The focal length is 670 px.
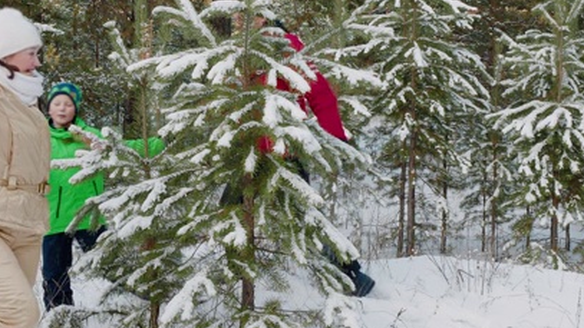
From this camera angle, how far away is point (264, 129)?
4016 mm

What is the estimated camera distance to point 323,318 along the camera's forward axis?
4.13 metres

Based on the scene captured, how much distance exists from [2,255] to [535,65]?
405 inches

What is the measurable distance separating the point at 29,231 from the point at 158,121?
5.08 feet

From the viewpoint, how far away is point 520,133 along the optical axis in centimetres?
1217

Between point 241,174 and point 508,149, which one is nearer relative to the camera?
point 241,174

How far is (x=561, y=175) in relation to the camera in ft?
38.6

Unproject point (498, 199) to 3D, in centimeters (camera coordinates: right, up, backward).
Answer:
(469, -82, -1541)

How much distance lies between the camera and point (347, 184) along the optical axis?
1293 centimetres

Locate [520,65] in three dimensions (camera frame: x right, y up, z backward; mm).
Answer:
(3876, 1680, -11607)

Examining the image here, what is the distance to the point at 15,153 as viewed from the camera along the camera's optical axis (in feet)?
10.9

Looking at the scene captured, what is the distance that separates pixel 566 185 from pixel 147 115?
9.15 metres

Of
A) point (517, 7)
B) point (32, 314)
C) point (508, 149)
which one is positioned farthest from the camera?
point (517, 7)

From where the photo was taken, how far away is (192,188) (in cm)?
428

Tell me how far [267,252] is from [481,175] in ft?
43.3

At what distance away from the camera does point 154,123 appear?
15.6 feet

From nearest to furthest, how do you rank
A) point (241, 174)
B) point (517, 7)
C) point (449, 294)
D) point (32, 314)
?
point (32, 314) < point (241, 174) < point (449, 294) < point (517, 7)

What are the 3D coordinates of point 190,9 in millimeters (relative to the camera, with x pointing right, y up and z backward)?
(-637, 966, -4209)

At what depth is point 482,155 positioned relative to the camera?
16.0 m

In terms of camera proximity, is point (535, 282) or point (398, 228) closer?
point (535, 282)

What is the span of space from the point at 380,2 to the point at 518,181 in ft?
17.0

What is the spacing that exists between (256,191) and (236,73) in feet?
2.47

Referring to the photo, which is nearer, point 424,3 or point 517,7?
point 424,3
